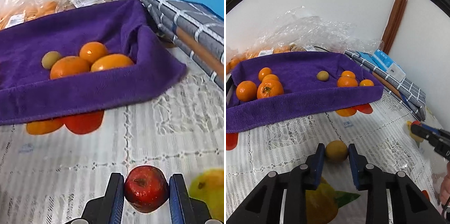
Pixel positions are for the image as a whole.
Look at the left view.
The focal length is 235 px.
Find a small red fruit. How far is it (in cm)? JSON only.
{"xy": [146, 192], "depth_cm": 11.0}
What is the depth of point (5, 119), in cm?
21.3
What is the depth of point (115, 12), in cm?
32.1
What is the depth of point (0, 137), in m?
0.21
